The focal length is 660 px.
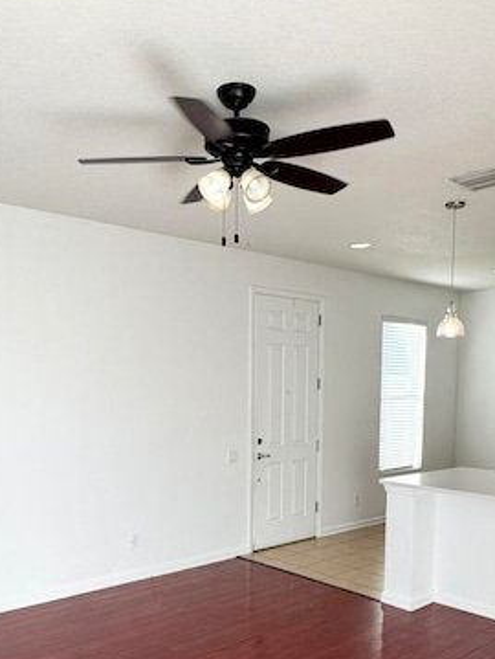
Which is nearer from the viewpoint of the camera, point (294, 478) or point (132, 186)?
point (132, 186)

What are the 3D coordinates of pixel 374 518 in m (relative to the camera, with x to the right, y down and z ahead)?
(1.49, 2.26, 7.51)

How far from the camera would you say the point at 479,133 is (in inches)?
138

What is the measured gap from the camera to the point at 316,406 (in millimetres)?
6810

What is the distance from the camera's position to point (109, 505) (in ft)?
16.7

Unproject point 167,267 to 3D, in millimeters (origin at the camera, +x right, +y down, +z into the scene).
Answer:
(-675, -464, 5652)

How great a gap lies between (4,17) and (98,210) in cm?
242

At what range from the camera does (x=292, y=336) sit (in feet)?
21.7

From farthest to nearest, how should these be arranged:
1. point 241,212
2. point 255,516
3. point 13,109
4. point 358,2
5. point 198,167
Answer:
1. point 255,516
2. point 241,212
3. point 198,167
4. point 13,109
5. point 358,2

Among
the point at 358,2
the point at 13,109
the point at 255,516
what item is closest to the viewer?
the point at 358,2

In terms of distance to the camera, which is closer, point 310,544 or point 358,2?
point 358,2

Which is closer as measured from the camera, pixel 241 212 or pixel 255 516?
pixel 241 212

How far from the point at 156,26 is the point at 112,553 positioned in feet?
12.9

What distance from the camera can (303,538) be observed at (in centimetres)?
663

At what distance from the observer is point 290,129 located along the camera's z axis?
11.6 feet

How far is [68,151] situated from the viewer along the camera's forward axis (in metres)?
3.71

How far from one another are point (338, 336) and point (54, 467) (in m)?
3.47

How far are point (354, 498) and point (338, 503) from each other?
30 centimetres

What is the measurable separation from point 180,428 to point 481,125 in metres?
3.31

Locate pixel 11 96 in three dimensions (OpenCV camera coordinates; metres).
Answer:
(-1.04, -0.98, 3.07)

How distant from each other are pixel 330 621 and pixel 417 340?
4569 mm

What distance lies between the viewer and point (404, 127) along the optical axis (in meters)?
3.41

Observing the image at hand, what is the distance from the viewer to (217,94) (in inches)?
119
